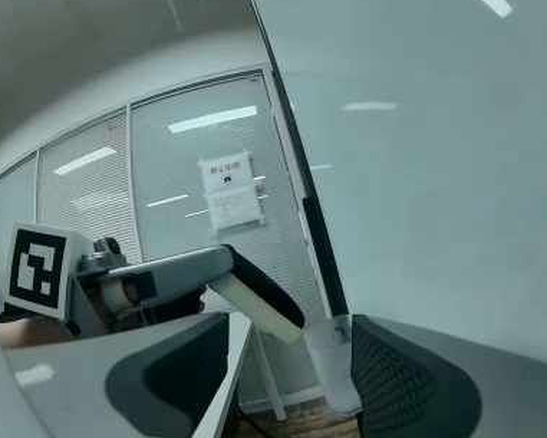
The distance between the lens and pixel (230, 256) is 16.8 centimeters.
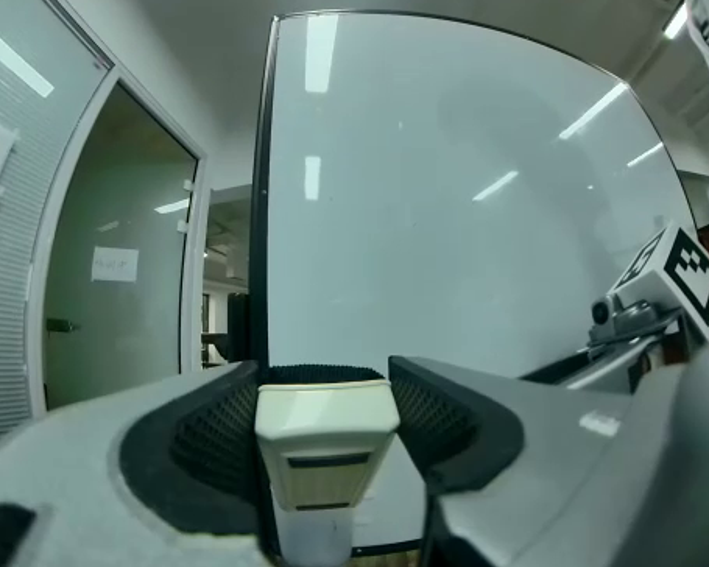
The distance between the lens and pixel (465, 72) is 29.0 centimeters.
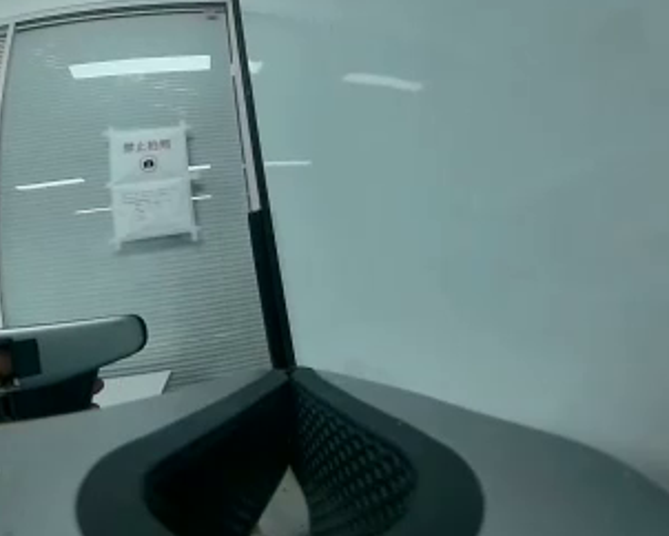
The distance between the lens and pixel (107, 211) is 107.6 centimeters.
